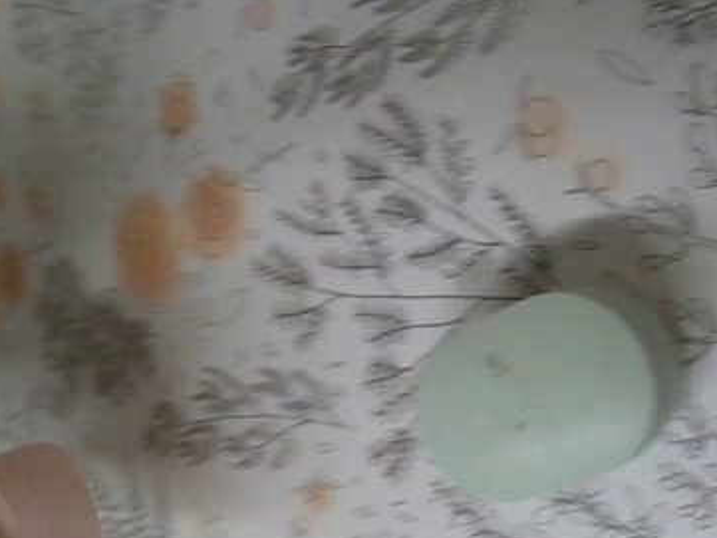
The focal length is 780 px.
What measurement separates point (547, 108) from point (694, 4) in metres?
0.037

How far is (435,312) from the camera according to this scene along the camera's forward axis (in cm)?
20.5

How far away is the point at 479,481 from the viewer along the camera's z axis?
170 mm

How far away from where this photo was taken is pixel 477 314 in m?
0.197

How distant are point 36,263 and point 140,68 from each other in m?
0.110

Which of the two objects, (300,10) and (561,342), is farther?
(300,10)

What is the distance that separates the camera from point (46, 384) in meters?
0.345

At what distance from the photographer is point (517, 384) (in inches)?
6.33

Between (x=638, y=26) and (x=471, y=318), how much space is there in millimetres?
77

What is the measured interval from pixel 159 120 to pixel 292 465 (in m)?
0.127

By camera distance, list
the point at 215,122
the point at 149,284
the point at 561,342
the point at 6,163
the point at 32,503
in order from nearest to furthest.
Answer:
the point at 561,342
the point at 32,503
the point at 215,122
the point at 149,284
the point at 6,163

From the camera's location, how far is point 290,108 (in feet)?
0.766

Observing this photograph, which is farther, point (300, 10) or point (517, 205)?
point (300, 10)

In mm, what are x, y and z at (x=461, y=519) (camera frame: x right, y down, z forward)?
(28, 68, 205)

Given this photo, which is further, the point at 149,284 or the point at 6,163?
the point at 6,163

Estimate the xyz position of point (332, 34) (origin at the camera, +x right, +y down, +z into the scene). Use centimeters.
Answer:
(-0.7, -6.4, 22.1)

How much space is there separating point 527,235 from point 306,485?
0.111 m

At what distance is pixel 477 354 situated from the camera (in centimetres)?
16.7

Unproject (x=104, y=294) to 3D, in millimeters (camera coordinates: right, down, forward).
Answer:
(-100, 10, 308)

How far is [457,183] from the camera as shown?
198 millimetres

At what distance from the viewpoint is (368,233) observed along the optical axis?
0.715 ft

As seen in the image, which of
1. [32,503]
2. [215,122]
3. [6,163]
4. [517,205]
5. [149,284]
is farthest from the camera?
[6,163]

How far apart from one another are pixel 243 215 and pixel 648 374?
14.5 centimetres
